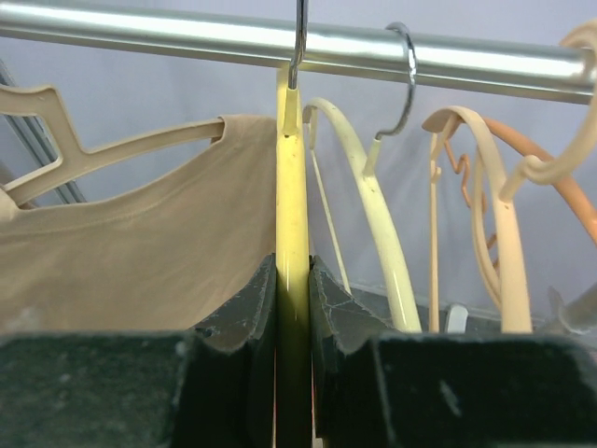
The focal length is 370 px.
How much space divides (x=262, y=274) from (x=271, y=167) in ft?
0.99

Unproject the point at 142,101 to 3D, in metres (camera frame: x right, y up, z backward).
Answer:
(-0.231, 0.183, -0.536)

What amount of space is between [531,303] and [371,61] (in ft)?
2.02

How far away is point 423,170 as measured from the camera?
0.46 m

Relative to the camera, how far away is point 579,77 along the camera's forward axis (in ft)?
0.44

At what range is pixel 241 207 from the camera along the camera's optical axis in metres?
0.40

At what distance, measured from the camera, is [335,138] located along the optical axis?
470 mm

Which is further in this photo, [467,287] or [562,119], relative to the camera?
[467,287]

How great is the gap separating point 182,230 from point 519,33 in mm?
366

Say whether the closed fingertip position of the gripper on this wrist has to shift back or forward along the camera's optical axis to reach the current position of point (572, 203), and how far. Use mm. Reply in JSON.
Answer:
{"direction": "forward", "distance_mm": 44}

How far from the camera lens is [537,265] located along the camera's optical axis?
541mm

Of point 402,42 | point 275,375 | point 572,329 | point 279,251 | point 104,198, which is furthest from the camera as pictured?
point 104,198

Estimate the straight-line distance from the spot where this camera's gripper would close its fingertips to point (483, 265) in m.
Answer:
0.12

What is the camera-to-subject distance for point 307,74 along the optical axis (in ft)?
1.38

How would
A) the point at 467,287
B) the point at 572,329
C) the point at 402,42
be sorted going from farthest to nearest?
the point at 467,287
the point at 572,329
the point at 402,42

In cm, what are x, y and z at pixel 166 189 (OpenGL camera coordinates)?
(-11.4, 3.0, -31.4)

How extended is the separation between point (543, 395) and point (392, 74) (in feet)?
0.47

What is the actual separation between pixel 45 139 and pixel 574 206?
0.82 m

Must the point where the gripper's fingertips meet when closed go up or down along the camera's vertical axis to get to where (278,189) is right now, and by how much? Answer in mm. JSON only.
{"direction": "up", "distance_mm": 31}

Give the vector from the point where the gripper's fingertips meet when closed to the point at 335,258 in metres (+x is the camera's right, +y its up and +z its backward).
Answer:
(0.068, -0.042, -0.507)

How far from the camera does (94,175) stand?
735 mm

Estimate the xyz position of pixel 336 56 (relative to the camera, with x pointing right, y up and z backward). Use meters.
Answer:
(0.016, 0.071, -0.153)

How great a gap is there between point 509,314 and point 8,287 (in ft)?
1.05

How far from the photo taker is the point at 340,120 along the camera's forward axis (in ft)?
0.82

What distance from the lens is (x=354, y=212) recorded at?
1.831 feet

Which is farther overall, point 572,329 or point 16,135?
point 16,135

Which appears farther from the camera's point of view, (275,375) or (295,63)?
(295,63)
